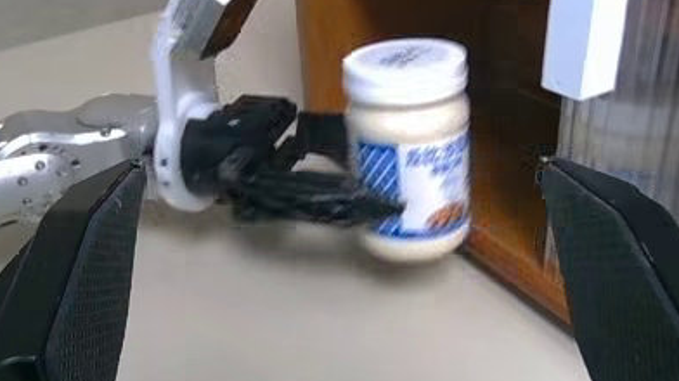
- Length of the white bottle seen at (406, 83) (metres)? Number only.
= 0.105
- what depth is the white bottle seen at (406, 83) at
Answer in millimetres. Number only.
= 294
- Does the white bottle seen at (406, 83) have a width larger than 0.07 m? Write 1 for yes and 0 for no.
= 0
